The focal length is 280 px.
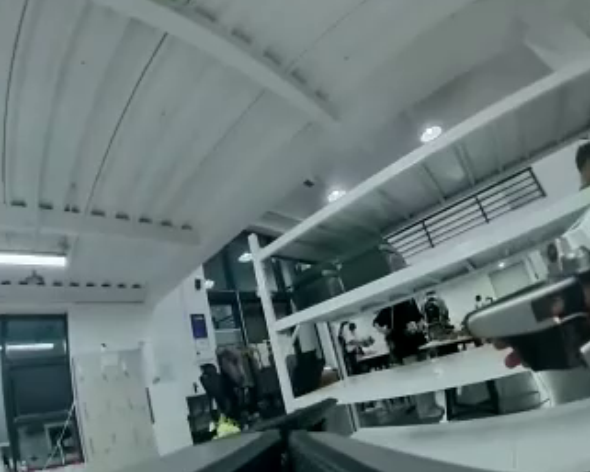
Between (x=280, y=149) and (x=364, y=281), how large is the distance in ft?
4.998

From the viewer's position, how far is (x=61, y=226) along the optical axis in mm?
2028

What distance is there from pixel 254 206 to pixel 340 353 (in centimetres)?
161.8

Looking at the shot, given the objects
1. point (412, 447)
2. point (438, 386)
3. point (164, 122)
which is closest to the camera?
point (438, 386)

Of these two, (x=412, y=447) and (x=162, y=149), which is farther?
(x=162, y=149)

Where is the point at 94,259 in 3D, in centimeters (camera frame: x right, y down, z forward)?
(-250.4, 20.4, 299.5)

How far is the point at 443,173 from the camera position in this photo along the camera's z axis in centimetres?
129.0

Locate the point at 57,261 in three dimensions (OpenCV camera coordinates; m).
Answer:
(-2.187, 0.139, 2.069)

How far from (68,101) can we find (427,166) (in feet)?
6.636

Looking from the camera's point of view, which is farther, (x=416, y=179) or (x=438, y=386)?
(x=416, y=179)

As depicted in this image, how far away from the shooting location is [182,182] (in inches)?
95.52

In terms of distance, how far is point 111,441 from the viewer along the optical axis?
7.839 ft

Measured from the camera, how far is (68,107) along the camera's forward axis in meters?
1.409

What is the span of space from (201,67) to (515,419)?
8.635 ft

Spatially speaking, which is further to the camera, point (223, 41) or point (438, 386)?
point (223, 41)

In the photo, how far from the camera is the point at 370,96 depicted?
2.009 metres

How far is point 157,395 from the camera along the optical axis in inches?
122.90

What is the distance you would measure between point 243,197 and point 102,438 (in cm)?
338.2

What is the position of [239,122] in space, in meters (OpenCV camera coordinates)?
(-0.397, -0.861, 2.046)

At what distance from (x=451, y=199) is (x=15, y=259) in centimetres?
335.5

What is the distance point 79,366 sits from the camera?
2662 mm

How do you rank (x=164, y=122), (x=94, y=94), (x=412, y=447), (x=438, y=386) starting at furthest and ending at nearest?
1. (x=164, y=122)
2. (x=94, y=94)
3. (x=412, y=447)
4. (x=438, y=386)

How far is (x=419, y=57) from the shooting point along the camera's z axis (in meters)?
1.816
